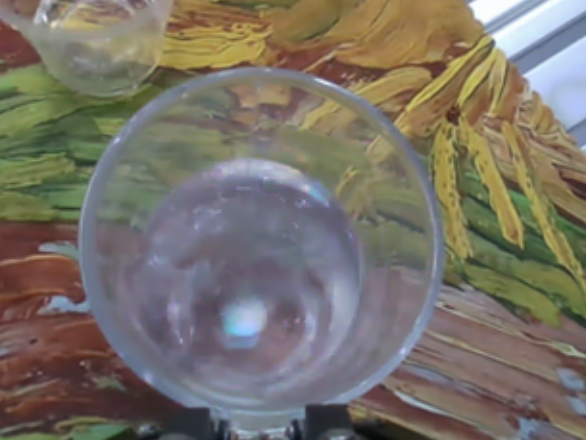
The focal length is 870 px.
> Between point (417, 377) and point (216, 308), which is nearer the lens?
point (216, 308)
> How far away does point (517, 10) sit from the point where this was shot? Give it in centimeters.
roughly 38.6 centimeters
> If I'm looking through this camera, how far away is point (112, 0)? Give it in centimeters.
roughly 35.9 centimeters
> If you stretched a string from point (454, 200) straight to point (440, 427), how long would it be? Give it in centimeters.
roughly 9.1 centimeters
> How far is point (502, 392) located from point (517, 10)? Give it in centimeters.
roughly 16.6 centimeters
